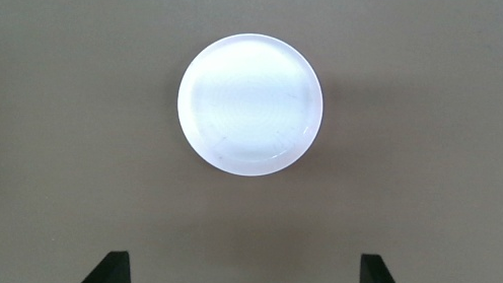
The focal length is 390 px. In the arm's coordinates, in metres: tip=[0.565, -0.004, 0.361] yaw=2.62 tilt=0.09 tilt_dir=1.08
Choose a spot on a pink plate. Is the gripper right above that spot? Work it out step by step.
Pink plate: at (249, 103)
Where the gripper would land: (262, 109)
Gap right in the picture ~ -0.017 m
Gap up in the picture ~ 0.008 m
Picture right, in the arm's axes = (cos(yaw), sin(yaw)) = (cos(2.62), sin(2.62)) = (-0.867, 0.498)
Picture up, in the arm's axes = (-sin(yaw), cos(yaw)) = (-0.498, -0.867)
Move = gap right * picture right + gap up * picture up = -0.017 * (-0.867, 0.498) + 0.008 * (-0.498, -0.867) = (0.011, -0.015) m
Goal = tip + move = (0.565, -0.004) + (0.011, -0.015) = (0.576, -0.019) m
Length of the move = sqrt(0.011**2 + (-0.015)**2) = 0.019 m
Lined up (within 0.02 m)? 0.019 < 0.02, so yes
